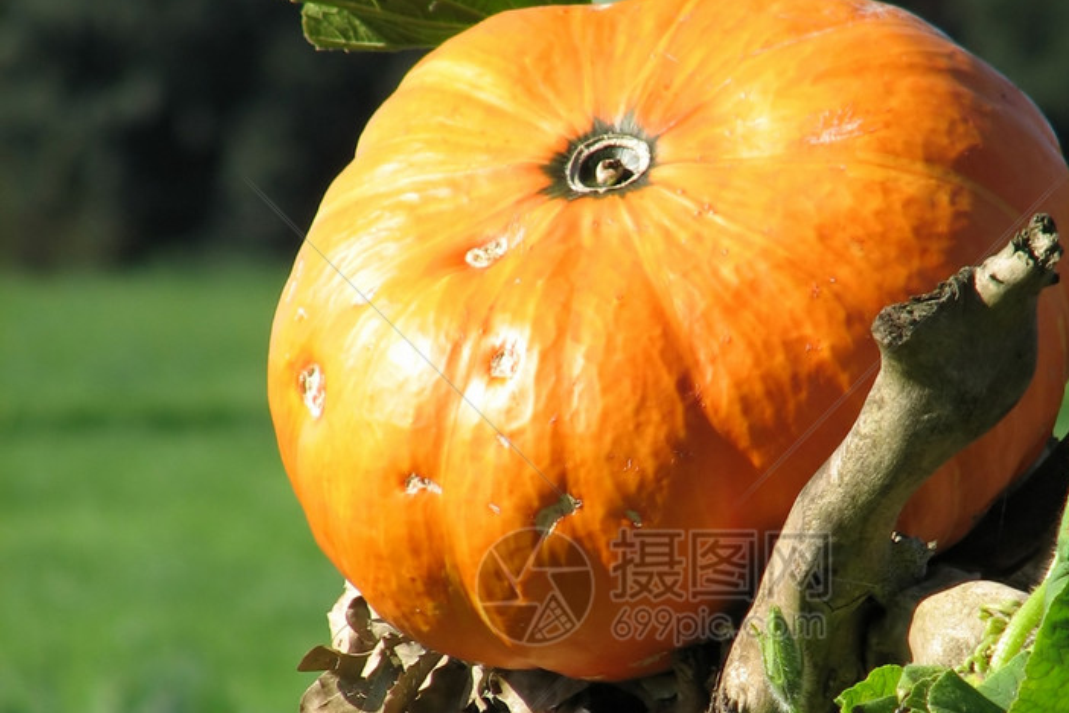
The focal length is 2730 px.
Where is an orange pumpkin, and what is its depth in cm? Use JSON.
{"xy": [640, 308], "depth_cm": 93.9}
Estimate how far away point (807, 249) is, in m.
0.94
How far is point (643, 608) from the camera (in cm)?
94.2
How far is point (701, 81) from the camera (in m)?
0.98
